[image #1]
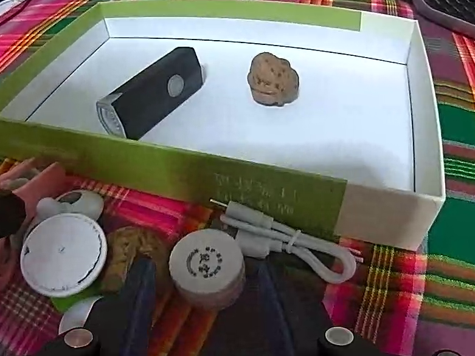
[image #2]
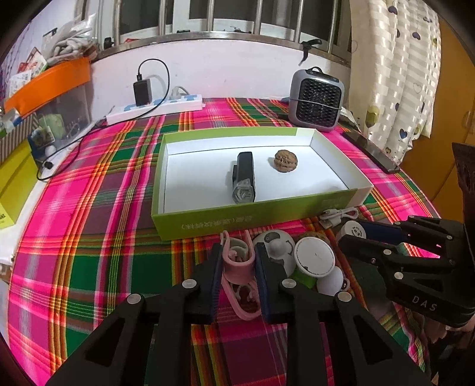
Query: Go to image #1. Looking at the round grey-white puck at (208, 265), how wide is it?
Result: 2.6 cm
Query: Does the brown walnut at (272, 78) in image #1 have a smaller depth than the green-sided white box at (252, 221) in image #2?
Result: nope
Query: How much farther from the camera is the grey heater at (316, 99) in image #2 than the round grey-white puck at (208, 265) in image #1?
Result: 18.5 cm
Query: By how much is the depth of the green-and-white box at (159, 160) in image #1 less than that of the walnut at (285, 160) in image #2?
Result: 6.6 cm
